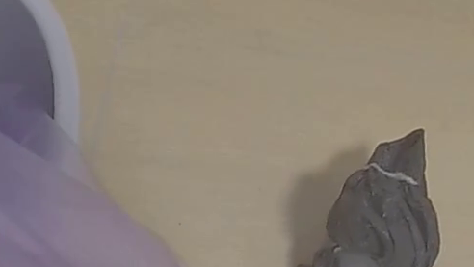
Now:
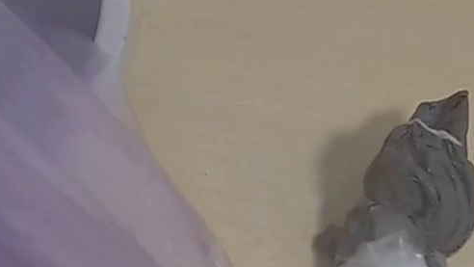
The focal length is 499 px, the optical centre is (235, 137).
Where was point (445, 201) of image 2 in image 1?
[400, 244]
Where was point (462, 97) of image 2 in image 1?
[419, 135]
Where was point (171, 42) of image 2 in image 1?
[140, 96]
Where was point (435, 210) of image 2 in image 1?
[391, 252]
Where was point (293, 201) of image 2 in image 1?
[263, 244]
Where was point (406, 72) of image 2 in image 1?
[368, 108]
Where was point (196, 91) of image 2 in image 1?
[166, 142]
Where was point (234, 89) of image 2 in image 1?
[202, 137]
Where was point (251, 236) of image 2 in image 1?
out of view
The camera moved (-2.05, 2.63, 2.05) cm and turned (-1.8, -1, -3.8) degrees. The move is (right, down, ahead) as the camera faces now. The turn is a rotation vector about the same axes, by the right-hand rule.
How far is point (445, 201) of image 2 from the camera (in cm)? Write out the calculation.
In image 1: (400, 244)
Lens distortion: too large to triangulate
Depth by eye ≈ 28.9 cm
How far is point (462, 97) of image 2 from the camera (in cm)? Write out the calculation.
In image 1: (419, 135)
Lens distortion: too large to triangulate
Depth by eye ≈ 35.4 cm
